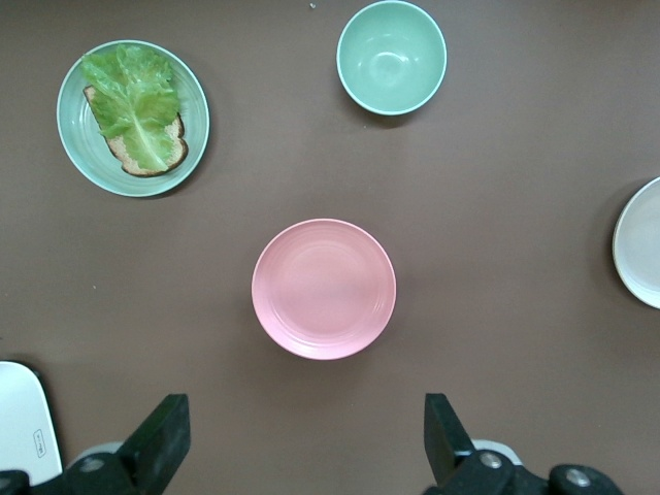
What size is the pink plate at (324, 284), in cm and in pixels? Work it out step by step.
Actual size ≈ 19.7 cm
Edges: (252, 289), (395, 289)
Size in pixels = 395 − 252 = 143 px
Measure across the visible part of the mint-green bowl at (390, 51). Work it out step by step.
Actual size ≈ 13.7 cm
Edges: (336, 57), (446, 57)
Size in pixels = 446 − 336 = 110 px
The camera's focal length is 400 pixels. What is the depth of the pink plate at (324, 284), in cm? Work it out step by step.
Distance = focal length × actual size ÷ size in pixels = 400 × 19.7 ÷ 143 = 55.1 cm
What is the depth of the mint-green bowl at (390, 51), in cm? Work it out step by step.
Distance = focal length × actual size ÷ size in pixels = 400 × 13.7 ÷ 110 = 49.8 cm
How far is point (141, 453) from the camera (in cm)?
11.5
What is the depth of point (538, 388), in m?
0.59
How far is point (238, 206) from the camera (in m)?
0.56
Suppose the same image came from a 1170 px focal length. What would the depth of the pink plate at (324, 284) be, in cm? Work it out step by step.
Distance = focal length × actual size ÷ size in pixels = 1170 × 19.7 ÷ 143 = 161.2 cm
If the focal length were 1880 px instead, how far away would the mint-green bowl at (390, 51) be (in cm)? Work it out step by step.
Distance = focal length × actual size ÷ size in pixels = 1880 × 13.7 ÷ 110 = 234.1 cm
